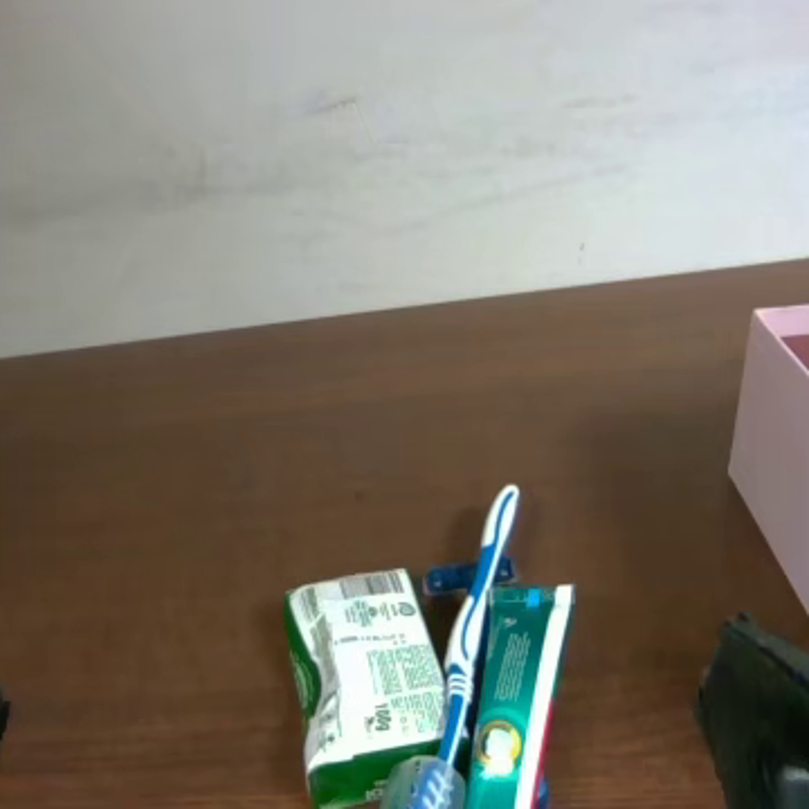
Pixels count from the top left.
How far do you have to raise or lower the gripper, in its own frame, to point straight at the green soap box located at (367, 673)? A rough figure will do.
Move 0.13 m down.
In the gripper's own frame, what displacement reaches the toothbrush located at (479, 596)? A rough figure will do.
Move 0.05 m right, 0.13 m down and 0.16 m forward.
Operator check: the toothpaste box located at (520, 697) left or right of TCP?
The answer is right.
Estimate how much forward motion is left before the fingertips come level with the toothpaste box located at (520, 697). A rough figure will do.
I'd say 0.11 m.
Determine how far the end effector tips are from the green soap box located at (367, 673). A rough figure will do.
approx 0.18 m
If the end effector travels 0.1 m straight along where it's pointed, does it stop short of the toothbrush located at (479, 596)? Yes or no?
Yes.
